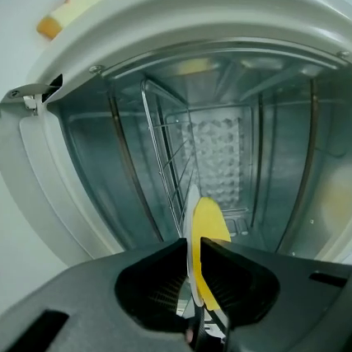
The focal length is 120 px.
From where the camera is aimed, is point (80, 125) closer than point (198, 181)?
Yes

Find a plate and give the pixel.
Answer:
(191,214)

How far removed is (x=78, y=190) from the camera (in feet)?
0.294

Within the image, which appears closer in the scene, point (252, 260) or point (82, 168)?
point (252, 260)

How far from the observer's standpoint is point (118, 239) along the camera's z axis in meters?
0.124

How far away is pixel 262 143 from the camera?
19.5cm

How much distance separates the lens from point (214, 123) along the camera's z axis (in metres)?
0.236

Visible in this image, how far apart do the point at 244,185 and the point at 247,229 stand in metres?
0.115

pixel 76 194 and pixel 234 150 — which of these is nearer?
pixel 76 194

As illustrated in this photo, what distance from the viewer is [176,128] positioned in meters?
0.255

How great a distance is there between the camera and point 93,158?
0.332ft

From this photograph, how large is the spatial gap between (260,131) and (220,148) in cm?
8.9

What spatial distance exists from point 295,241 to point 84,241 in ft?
0.791

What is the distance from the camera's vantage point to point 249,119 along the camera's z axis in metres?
0.207

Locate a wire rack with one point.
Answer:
(168,165)

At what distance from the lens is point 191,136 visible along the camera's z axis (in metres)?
0.260

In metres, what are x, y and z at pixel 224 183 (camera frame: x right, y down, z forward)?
(0.120, 0.018, 0.293)

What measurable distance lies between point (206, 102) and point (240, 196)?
9.45 inches

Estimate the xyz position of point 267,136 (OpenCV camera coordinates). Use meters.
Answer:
(0.158, -0.071, 0.177)
